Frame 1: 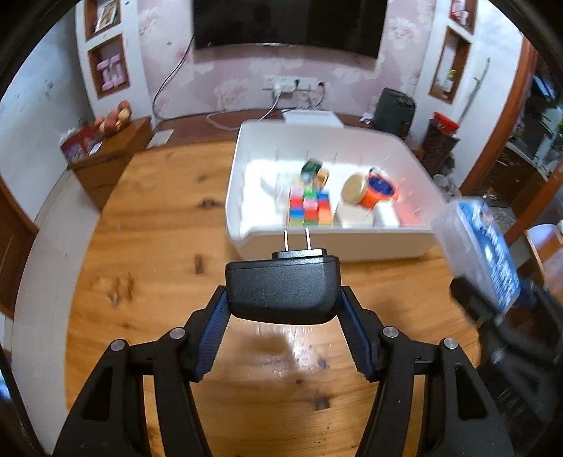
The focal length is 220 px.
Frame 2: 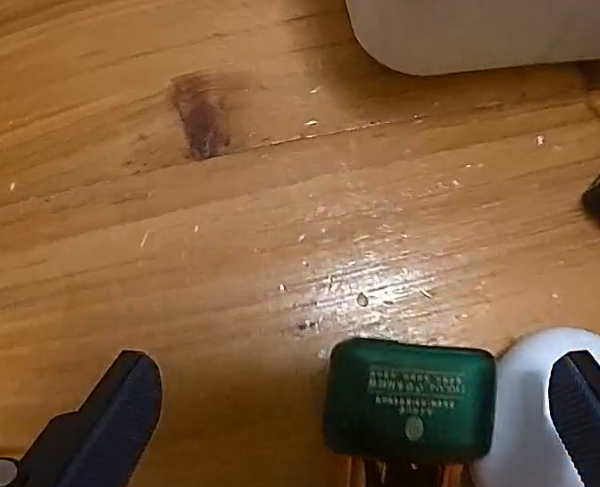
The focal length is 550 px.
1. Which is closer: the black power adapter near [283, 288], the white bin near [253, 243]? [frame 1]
The black power adapter.
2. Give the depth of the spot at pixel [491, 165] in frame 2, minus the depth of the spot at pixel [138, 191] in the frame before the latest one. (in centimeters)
-18.5 cm.
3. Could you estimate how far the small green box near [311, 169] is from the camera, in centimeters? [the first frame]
34.2 cm.
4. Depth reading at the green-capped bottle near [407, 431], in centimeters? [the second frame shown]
10.6 cm.
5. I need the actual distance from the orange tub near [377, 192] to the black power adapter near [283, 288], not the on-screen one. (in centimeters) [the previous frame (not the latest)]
29.0 cm.
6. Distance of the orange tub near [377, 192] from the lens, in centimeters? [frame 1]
32.5 cm.
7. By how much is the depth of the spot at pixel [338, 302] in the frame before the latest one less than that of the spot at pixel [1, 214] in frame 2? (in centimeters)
6.5 cm.
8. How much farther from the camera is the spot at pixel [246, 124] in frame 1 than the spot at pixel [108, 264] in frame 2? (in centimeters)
17.7 cm.
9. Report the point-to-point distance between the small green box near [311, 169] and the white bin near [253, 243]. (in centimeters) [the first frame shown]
18.3 cm.
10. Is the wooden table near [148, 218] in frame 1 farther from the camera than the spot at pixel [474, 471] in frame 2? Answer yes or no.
Yes.
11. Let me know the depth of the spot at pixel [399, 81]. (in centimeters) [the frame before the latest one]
103.0 cm.
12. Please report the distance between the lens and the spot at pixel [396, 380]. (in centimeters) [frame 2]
10.9 cm.
